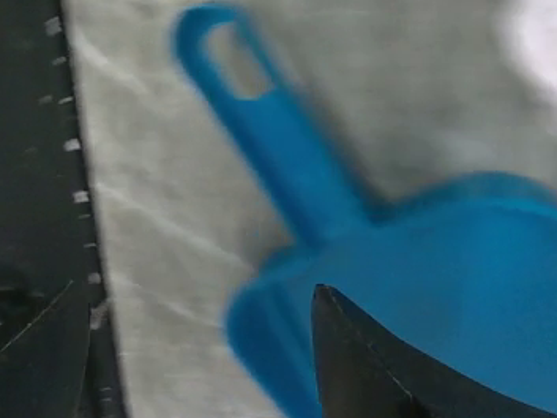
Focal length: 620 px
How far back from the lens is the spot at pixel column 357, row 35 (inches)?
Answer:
around 6.6 in
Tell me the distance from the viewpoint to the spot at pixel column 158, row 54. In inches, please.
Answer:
around 7.4 in
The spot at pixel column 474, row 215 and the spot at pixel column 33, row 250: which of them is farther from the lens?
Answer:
the spot at pixel column 33, row 250
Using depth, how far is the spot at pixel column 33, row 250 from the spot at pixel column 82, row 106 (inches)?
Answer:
around 2.8 in
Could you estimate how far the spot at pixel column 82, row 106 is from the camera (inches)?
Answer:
around 8.0 in
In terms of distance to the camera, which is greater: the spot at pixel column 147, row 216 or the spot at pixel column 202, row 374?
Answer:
the spot at pixel column 202, row 374
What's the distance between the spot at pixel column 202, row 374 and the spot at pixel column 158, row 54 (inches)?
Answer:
around 5.2 in
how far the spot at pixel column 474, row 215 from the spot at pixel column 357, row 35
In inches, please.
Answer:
around 2.3 in
